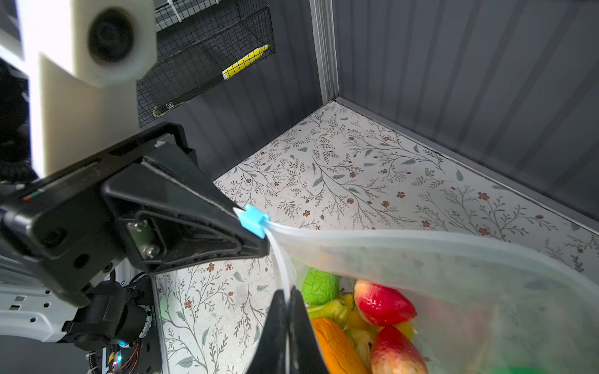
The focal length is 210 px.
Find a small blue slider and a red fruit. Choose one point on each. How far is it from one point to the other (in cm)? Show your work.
Small blue slider: at (252, 217), depth ≈ 10.5 cm
Red fruit: at (385, 308), depth ≈ 25.2 cm
Offset in the image plane ≈ 18.4 cm
Depth offset = 25.2 − 10.5 = 14.7 cm
Straight-line distance = √(offset in the image plane² + depth offset²) = √(18.4² + 14.7²) = 23.6 cm
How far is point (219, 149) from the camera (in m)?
0.671
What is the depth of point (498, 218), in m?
0.387
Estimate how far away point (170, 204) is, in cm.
10.1
